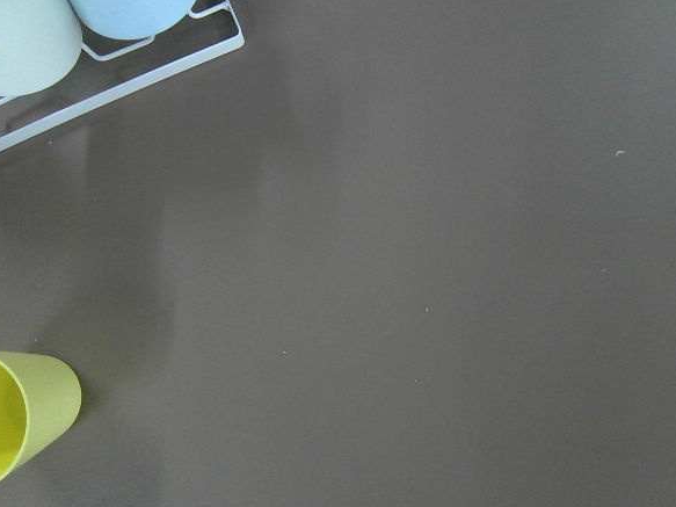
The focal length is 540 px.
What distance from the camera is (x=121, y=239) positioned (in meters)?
0.373

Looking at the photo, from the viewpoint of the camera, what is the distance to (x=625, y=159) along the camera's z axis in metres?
0.379

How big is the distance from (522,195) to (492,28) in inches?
4.85

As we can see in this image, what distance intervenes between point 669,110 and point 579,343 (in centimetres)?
18.0

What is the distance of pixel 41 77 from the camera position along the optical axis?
297 mm

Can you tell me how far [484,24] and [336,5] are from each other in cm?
10.7

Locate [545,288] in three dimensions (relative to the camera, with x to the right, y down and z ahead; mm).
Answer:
(143, 24, 369)

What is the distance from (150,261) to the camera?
1.217 feet

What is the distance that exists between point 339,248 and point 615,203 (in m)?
0.195

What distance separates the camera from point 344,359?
36.4 centimetres

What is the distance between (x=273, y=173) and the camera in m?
0.377

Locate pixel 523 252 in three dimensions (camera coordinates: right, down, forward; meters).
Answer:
(0.128, -0.001, 0.372)

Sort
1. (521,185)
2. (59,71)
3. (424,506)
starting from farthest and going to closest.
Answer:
(521,185), (424,506), (59,71)

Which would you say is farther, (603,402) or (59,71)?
(603,402)

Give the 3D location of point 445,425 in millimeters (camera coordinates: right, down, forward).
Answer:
(72, 115, 359)

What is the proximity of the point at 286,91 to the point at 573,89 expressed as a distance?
20.4 cm

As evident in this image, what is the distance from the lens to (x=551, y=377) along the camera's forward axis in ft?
1.190

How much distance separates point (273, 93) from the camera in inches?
15.10

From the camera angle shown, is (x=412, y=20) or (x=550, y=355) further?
(x=412, y=20)

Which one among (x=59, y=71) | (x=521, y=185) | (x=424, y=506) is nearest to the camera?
(x=59, y=71)

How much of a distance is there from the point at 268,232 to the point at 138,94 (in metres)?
0.135

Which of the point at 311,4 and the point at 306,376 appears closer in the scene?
the point at 306,376

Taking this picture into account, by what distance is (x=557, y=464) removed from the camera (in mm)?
356
